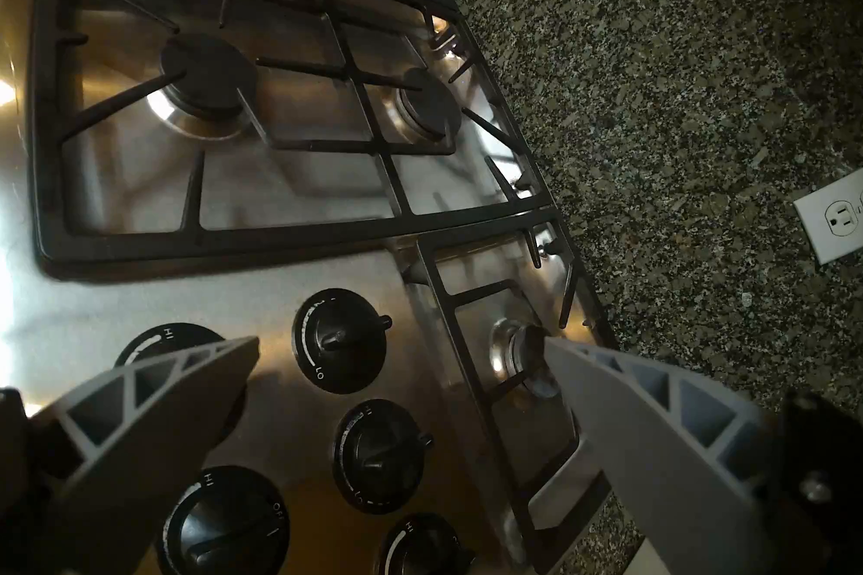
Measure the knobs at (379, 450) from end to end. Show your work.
Physical size ~ 6.7 cm
Endpoints: (364, 512), (392, 402)
Size in pixels = sqrt((392 - 364)**2 + (512 - 402)**2) = 114 px
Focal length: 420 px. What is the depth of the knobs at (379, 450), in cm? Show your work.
Depth = focal length * physical size / size in pixels = 420 * 6.7 / 114 = 24.7 cm
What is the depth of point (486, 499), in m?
0.290
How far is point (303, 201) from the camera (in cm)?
32.2
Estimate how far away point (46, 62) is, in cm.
20.3
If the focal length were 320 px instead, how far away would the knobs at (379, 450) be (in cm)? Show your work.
Depth = focal length * physical size / size in pixels = 320 * 6.7 / 114 = 18.8 cm
